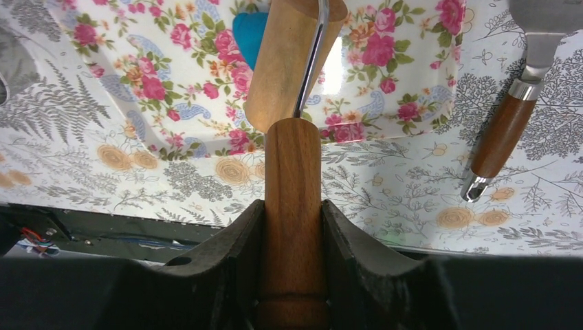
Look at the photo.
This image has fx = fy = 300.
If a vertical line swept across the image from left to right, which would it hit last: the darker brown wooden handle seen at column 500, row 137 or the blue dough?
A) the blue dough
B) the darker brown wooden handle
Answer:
B)
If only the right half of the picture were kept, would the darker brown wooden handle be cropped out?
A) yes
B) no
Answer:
B)
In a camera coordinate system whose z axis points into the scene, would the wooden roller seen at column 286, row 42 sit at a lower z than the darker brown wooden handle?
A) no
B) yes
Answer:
B)
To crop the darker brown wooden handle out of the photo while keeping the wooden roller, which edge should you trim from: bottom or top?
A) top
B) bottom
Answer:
B)
